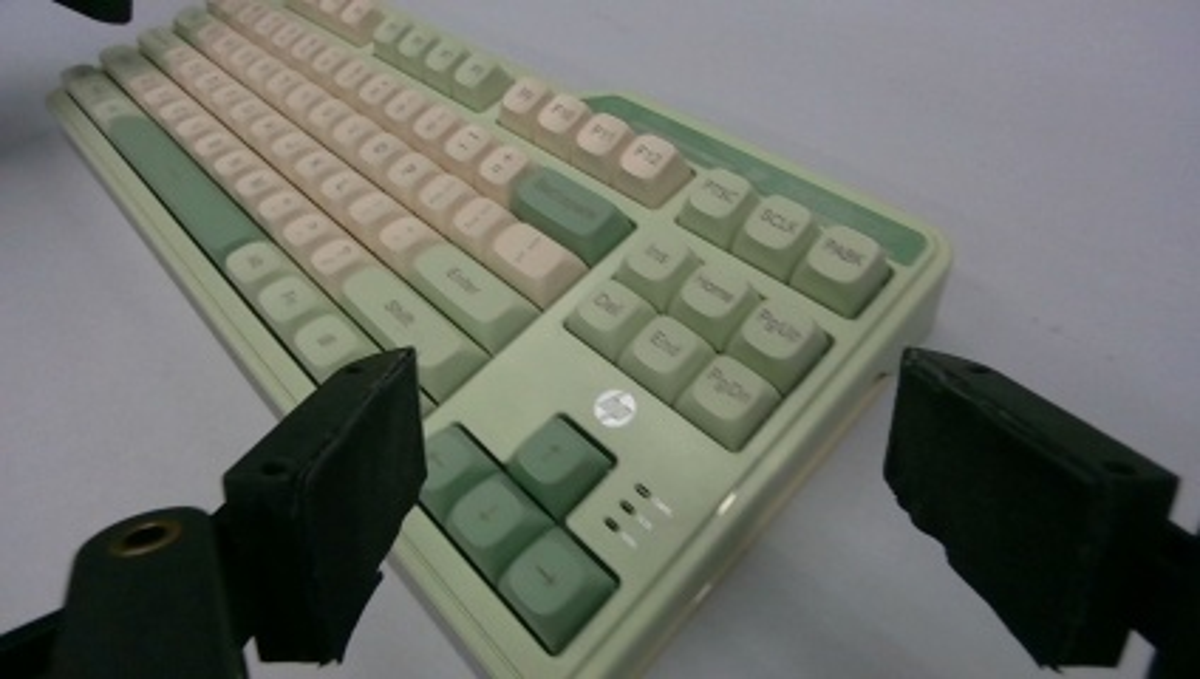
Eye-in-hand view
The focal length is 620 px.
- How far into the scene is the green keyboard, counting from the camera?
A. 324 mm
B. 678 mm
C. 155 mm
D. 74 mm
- C.
